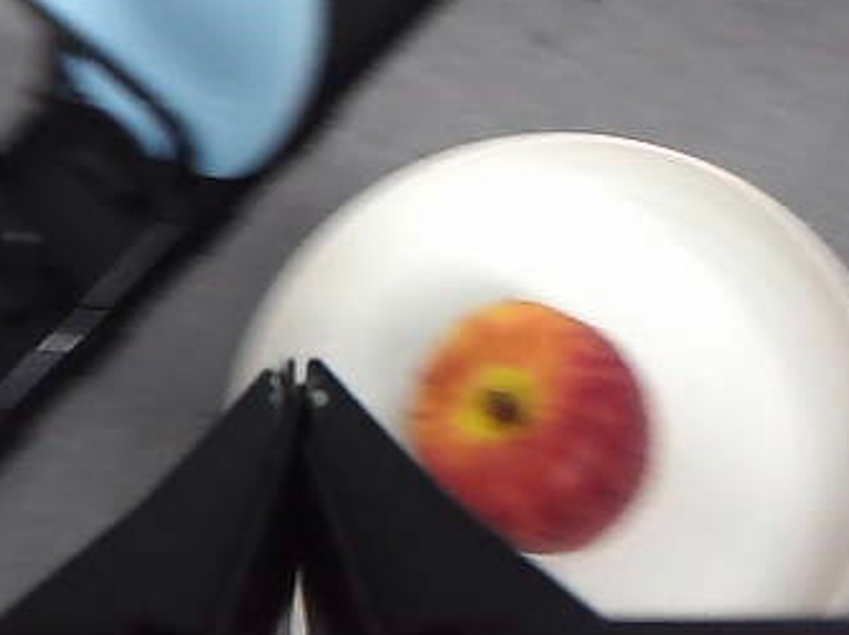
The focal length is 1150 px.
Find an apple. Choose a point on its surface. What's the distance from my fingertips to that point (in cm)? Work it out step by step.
Where the fingertips would meet: pixel (306, 444), depth ≈ 12.3 cm
Apple: pixel (527, 425), depth ≈ 32.2 cm
Ahead = object depth - fingertip depth = 32.2 - 12.3 = 19.9 cm
Right of the fingertips ≈ 6.3 cm
Down from the fingertips ≈ 4.3 cm
Total distance = √(ahead² + right² + down²) = √(19.9² + 6.3² + 4.3²) = 21.3 cm
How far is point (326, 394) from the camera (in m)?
0.119
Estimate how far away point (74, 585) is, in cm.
8.3
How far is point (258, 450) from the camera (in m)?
0.105
